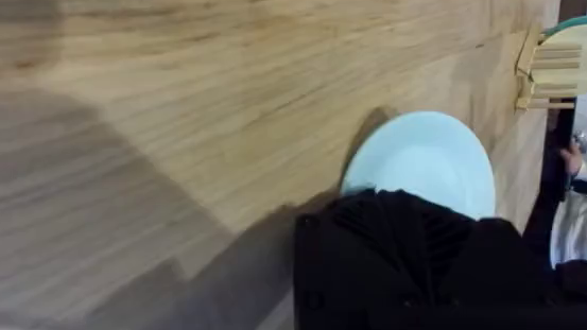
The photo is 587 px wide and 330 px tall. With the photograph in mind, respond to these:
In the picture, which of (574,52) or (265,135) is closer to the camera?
(265,135)

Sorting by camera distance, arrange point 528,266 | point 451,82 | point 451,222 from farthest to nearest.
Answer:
1. point 451,82
2. point 451,222
3. point 528,266

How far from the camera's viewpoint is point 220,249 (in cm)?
13.6

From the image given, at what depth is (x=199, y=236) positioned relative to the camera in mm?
127

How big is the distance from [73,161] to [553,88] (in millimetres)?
707

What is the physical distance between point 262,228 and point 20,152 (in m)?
0.09

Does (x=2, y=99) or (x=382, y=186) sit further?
(x=382, y=186)

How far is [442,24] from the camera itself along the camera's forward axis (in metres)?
0.29

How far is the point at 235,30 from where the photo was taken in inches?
5.12

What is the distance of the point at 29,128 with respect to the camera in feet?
0.28

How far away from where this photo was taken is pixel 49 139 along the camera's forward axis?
8.8 centimetres

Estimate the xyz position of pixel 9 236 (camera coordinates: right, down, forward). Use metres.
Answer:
(-0.063, 0.016, 0.084)

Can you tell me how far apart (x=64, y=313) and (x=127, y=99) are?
5.7cm

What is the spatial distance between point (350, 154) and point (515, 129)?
538 millimetres

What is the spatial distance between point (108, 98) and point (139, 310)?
0.06 m

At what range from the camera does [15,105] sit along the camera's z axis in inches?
3.23

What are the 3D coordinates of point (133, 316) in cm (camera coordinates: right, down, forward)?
(-4.7, 4.4, 11.1)

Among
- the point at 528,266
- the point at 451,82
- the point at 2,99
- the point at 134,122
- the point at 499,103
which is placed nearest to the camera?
the point at 2,99

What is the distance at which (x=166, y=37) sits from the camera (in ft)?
0.36

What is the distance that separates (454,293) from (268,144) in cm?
8.2

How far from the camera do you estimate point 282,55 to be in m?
0.15

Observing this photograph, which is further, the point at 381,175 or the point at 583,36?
the point at 583,36

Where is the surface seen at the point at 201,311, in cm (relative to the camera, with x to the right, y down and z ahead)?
(-3.2, 5.0, 13.2)
